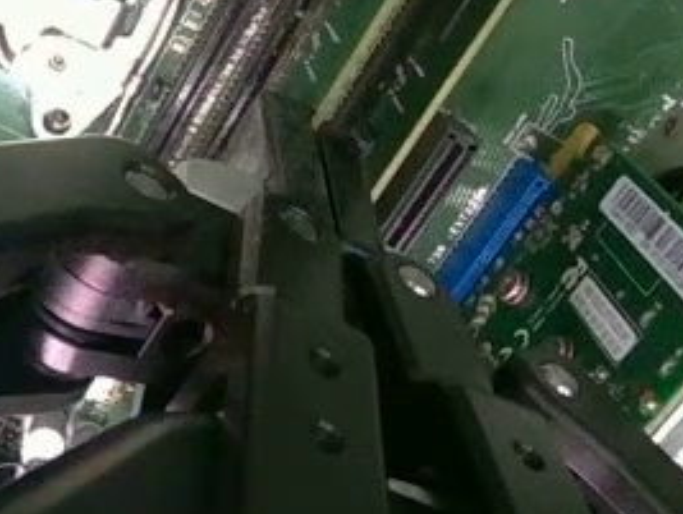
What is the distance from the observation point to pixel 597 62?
0.652ft

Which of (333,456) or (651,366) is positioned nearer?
(333,456)

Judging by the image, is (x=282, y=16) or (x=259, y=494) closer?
(x=259, y=494)

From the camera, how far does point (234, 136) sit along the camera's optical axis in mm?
189

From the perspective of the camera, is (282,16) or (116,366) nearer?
(116,366)

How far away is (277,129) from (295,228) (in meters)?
0.030

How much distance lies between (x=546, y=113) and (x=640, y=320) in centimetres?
5.7

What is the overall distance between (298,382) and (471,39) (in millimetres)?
84

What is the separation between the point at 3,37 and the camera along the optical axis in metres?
0.175

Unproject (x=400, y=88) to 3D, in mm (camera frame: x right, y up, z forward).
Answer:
(10, 29, 176)

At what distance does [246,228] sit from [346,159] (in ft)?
0.120

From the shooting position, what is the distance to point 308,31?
185 millimetres

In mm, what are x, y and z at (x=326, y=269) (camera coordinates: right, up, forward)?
(-2, -1, 128)

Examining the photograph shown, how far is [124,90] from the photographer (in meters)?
0.185

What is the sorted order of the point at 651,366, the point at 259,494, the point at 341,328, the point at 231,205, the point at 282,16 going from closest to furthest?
the point at 259,494, the point at 341,328, the point at 231,205, the point at 651,366, the point at 282,16

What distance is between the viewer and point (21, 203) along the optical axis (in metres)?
0.100

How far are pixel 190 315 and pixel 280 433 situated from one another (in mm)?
33

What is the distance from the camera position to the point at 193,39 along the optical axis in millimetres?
184

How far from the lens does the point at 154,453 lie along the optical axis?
0.086m

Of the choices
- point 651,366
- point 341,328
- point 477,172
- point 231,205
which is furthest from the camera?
point 477,172

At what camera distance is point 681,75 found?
0.664ft

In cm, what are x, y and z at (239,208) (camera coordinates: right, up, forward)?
(-1.4, 0.6, 13.3)

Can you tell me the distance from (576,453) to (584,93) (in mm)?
102
